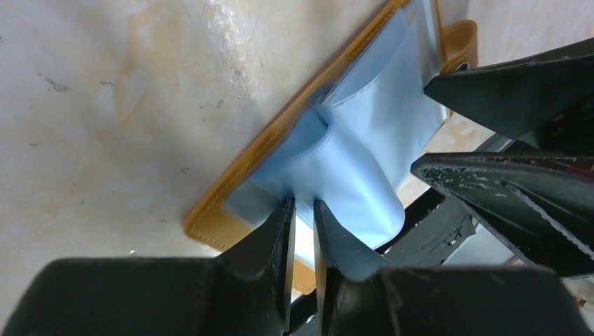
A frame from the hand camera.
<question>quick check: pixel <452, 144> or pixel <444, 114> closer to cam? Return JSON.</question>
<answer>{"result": "pixel <444, 114>"}</answer>
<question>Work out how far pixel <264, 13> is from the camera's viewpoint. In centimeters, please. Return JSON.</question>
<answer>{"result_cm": 10.5}</answer>
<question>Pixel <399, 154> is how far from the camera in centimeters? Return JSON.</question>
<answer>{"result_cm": 17.3}</answer>
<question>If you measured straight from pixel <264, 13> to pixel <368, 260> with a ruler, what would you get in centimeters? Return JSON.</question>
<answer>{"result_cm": 8.8}</answer>
